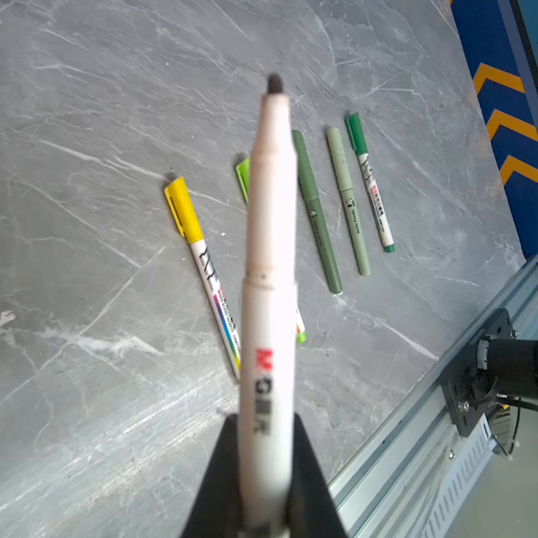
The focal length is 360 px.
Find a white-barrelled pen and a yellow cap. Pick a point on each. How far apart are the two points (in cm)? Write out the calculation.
White-barrelled pen: at (267, 331), depth ≈ 6.3 cm
Yellow cap: at (177, 194), depth ≈ 24.0 cm
Difference across the image ≈ 6.9 cm
Depth difference = 24.0 - 6.3 = 17.7 cm
Distance = √(difference across the image² + depth difference²) = √(6.9² + 17.7²) = 19.0 cm
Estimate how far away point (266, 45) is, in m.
0.329
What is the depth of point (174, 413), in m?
0.224
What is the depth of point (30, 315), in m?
0.189
